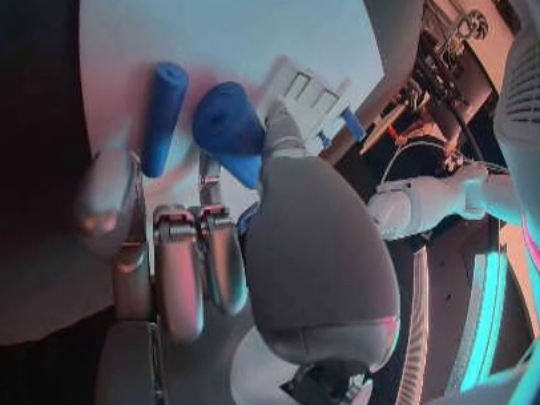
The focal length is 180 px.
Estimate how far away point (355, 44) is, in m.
0.135
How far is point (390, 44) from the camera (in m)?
0.176
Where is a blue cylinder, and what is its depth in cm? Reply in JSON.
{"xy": [169, 87], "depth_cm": 6.4}
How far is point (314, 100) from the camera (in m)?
0.132
